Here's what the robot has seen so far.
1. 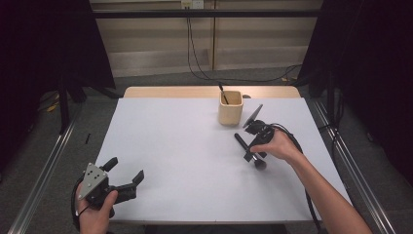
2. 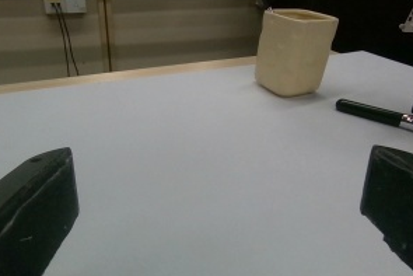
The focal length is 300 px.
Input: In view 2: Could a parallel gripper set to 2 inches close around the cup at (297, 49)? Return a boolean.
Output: false
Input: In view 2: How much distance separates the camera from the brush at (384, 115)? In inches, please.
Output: 15.1 inches
